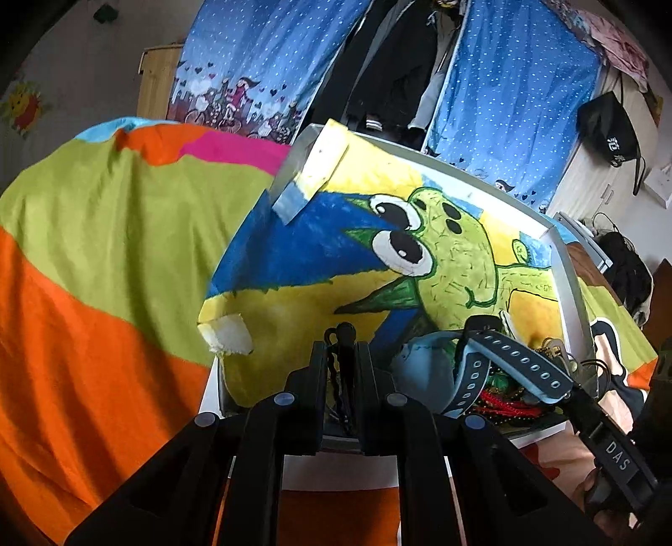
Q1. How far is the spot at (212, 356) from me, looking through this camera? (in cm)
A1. 14.0 centimetres.

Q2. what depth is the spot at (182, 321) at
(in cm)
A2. About 14.5 centimetres.

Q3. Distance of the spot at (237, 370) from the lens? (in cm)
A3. Roughly 10.5 centimetres.

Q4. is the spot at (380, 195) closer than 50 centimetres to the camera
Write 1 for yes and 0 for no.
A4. 1

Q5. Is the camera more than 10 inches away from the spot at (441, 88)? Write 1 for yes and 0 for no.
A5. 1

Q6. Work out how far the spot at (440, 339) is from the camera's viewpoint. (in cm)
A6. It's about 14.4 centimetres away.

